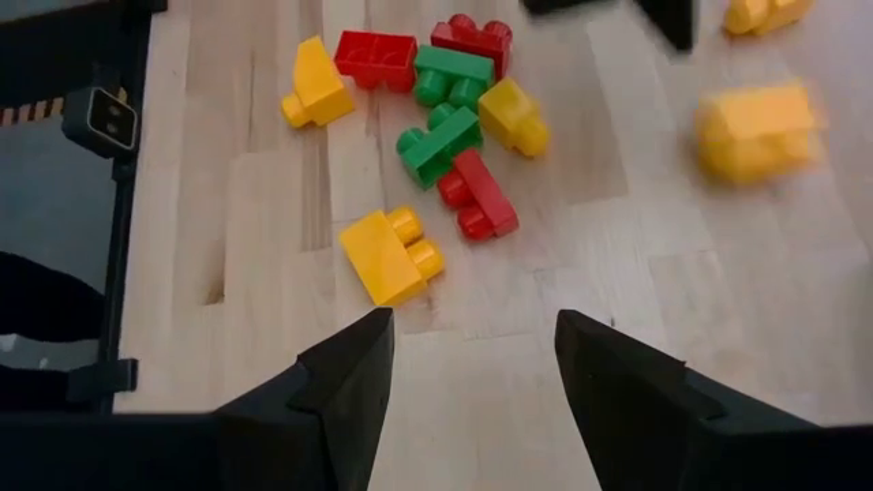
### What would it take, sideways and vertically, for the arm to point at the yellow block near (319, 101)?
10.9cm to the left; 4.2cm up.

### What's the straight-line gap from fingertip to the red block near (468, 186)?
22.0cm.

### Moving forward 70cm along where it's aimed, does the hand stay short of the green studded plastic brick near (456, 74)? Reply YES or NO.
NO.

